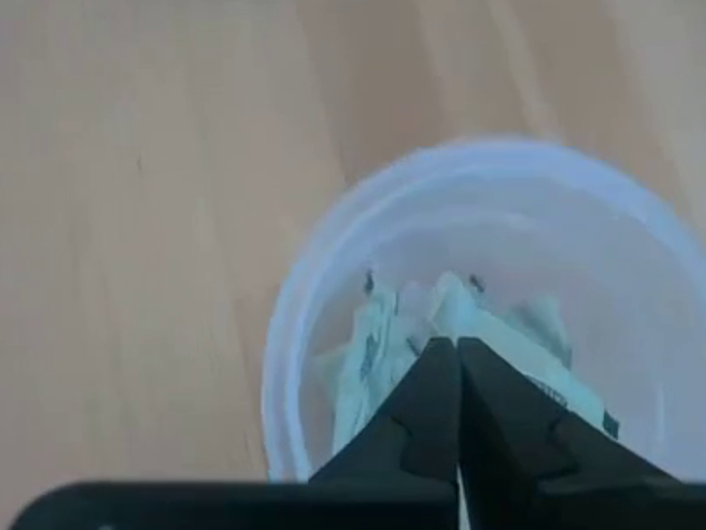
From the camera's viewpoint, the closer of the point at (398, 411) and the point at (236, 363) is the point at (398, 411).
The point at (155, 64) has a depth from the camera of 21.4 cm.
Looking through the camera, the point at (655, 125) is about 23.9 cm away.
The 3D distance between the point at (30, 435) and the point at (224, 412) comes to 5.6 cm.
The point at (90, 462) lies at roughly 17.3 cm from the camera.
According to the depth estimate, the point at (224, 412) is 18.3 cm from the camera.
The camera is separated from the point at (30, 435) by 17.3 cm.
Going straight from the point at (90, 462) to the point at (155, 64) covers 13.8 cm.
